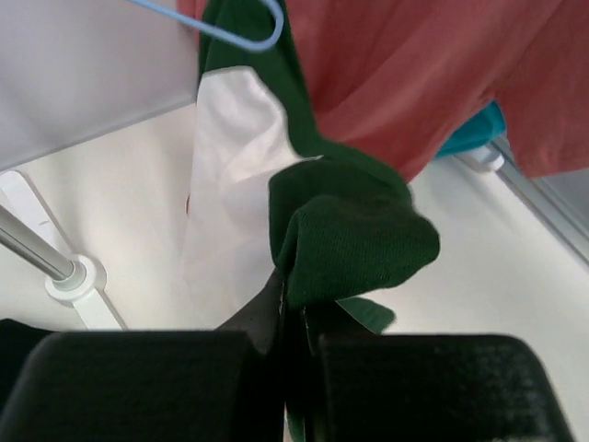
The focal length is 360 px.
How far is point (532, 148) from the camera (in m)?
0.296
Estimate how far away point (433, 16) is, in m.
0.288
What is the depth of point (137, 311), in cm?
41.6
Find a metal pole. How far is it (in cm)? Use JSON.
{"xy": [17, 237], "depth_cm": 30.5}
